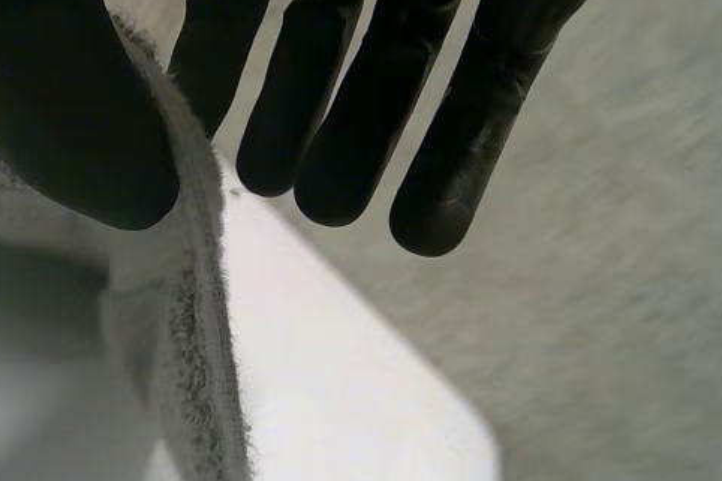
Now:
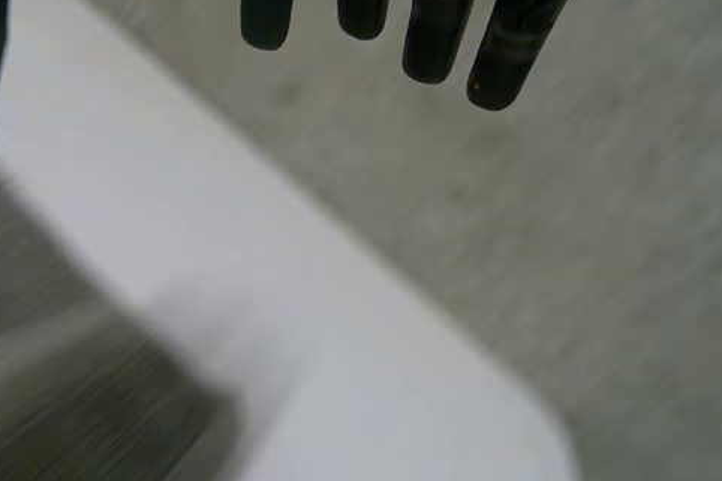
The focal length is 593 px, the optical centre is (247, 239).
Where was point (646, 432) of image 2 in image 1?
[564, 445]
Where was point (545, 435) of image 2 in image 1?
[475, 444]
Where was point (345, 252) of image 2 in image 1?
[308, 272]
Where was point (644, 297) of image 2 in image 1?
[568, 328]
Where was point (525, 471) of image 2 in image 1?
[449, 474]
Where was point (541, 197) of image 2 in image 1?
[483, 234]
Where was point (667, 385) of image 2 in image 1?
[583, 406]
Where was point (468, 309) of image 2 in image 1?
[416, 328]
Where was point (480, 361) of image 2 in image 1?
[423, 376]
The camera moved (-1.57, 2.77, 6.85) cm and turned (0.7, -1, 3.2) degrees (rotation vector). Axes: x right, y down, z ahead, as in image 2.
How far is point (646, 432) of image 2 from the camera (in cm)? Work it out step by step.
In image 1: (564, 445)
Lens distortion: small
Corrected for the turn = (564, 445) rotated by (-0.7, 1, -3.2) degrees = (590, 437)
Shift in x = 590 - 646 = -56 px
Pixels from centre = 590 - 247 = 343 px
Depth = (focal length · move right - pixels from centre · move ahead) / shift = (593 · (-1.57) - 343 · 6.85) / (-56) = (-931.01 - 2349.55) / (-56) = -3280.56 / (-56) = 58.6 cm
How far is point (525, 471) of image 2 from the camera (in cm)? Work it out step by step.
In image 1: (449, 474)
Lens distortion: small
Corrected for the turn = (449, 474) rotated by (-0.7, 1, -3.2) degrees = (475, 472)
Shift in x = 475 - 525 = -50 px
Pixels from centre = 475 - 247 = 228 px
Depth = (focal length · move right - pixels from centre · move ahead) / shift = (593 · (-1.57) - 228 · 6.85) / (-50) = (-931.01 - 1561.8) / (-50) = -2492.81 / (-50) = 49.9 cm
